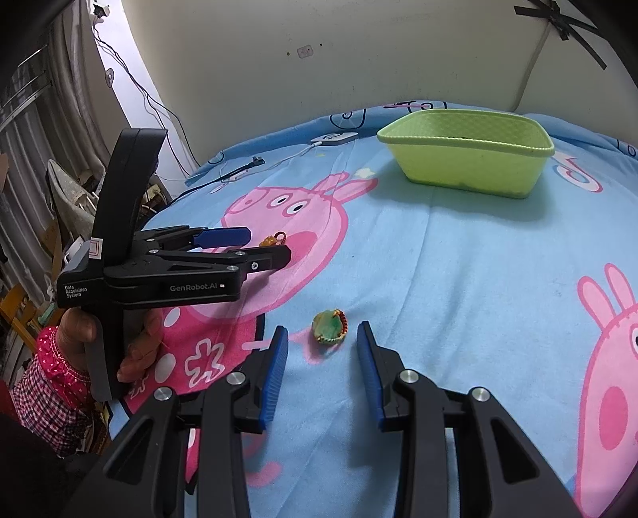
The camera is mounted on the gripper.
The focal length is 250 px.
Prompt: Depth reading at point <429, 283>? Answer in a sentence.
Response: Point <429, 283> sits about 5.2 in away.

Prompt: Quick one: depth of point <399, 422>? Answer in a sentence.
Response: The camera is 2.4 in from point <399, 422>.

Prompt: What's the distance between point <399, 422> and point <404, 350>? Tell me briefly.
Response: Around 2.1 in.

